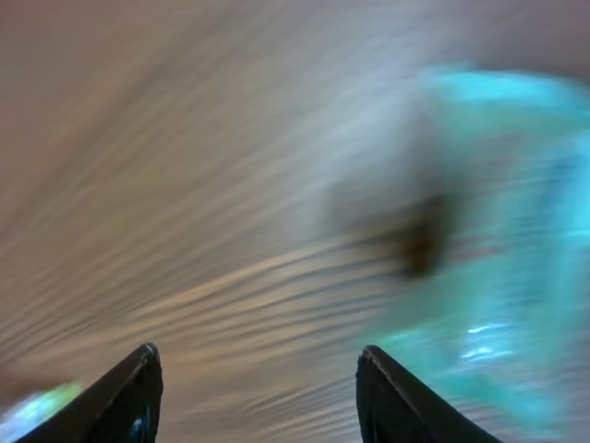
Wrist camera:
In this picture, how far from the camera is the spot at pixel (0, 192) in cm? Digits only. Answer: 25.6
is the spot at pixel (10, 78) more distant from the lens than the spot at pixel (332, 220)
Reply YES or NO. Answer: YES
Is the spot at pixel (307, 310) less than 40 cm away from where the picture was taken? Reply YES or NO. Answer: YES
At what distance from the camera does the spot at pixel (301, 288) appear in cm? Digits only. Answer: 20.8
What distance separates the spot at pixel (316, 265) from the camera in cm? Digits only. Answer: 20.3
